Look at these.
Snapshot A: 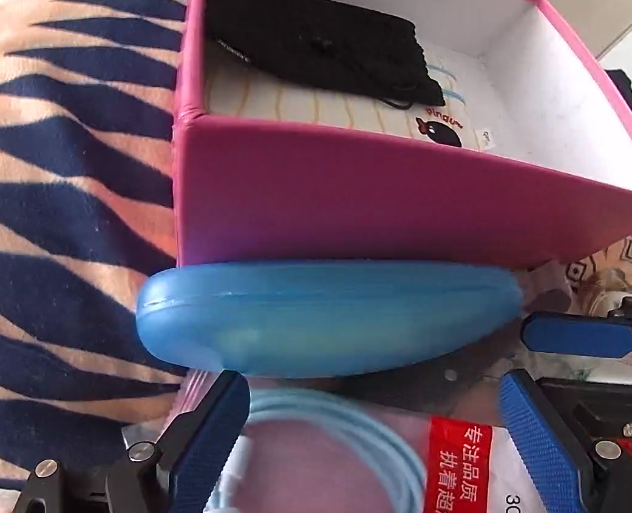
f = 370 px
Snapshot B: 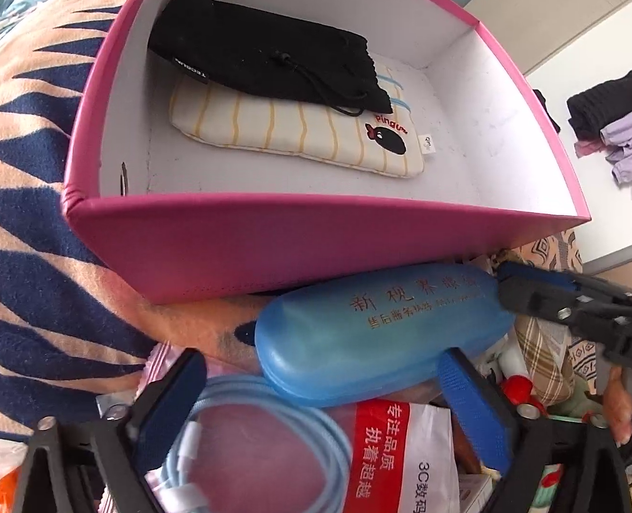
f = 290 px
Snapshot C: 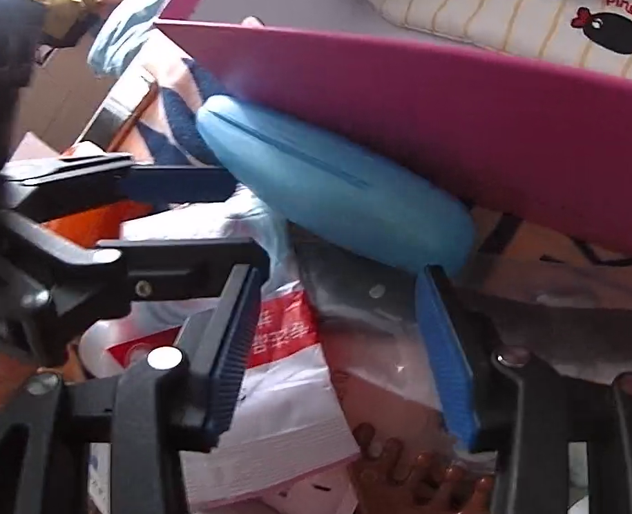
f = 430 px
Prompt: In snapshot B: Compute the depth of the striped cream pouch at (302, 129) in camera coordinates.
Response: 0.165 m, roughly.

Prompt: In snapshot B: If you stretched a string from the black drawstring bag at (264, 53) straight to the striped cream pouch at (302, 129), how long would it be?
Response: Around 0.064 m.

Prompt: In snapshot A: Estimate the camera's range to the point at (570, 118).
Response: Approximately 0.247 m.

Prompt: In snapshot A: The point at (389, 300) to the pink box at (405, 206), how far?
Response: Roughly 0.029 m.

